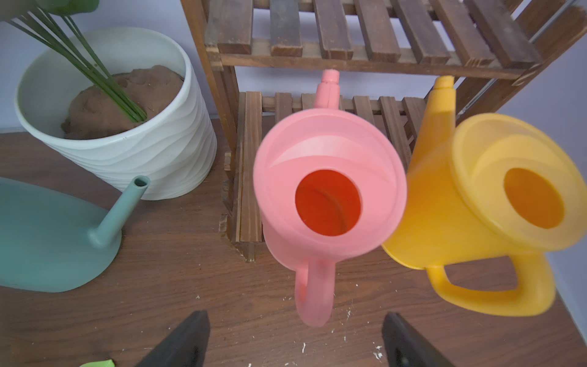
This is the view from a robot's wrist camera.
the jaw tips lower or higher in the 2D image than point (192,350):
higher
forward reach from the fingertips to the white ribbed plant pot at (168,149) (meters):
0.225
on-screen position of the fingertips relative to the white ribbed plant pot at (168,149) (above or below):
below
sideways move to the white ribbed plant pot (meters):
left by 0.176
